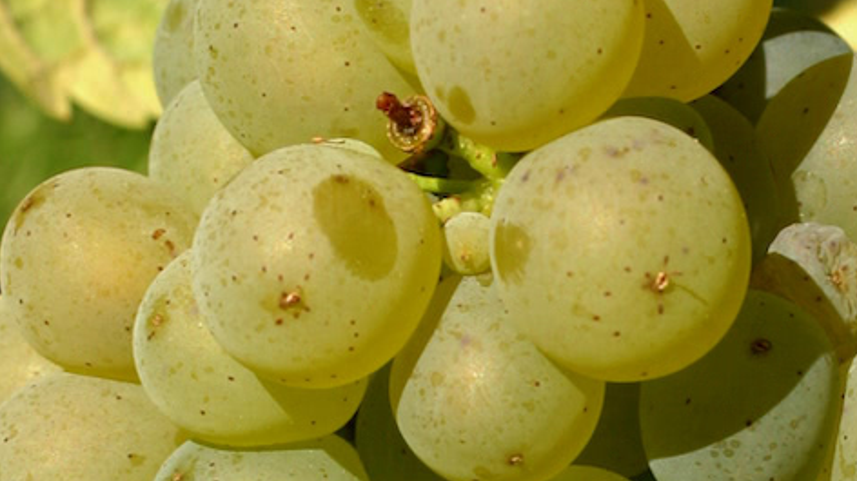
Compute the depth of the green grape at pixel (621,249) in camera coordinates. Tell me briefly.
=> About 21.8 centimeters from the camera.
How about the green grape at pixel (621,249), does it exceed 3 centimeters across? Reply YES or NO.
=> NO
